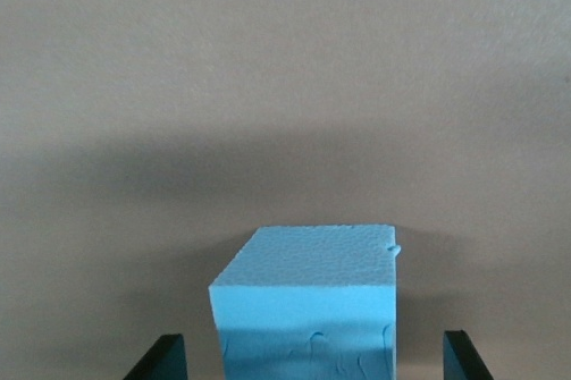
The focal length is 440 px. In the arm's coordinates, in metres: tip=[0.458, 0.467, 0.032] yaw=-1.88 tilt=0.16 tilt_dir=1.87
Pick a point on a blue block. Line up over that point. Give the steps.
Blue block: at (307, 356)
Spot straight below the gripper: (315, 341)
Error right in the image: about 0.003 m
Error up in the image: about 0.015 m (measured in the arm's xy plane; from this camera angle, the point appears below the landing spot)
Image right, in the arm's axes = (cos(yaw), sin(yaw)) = (cos(-1.88), sin(-1.88)) = (-0.304, -0.953)
Image up, in the arm's axes = (-sin(yaw), cos(yaw)) = (0.953, -0.304)
Move = error right * image right + error up * image up = 0.003 * (-0.304, -0.953) + 0.015 * (0.953, -0.304) = (0.013, -0.007) m
New position = tip + move = (0.458, 0.467) + (0.013, -0.007) = (0.471, 0.460) m
Distance to move = sqrt(0.013^2 + (-0.007)^2) = 0.015 m
Lined up already (within 0.02 m)? 0.015 < 0.02, so yes
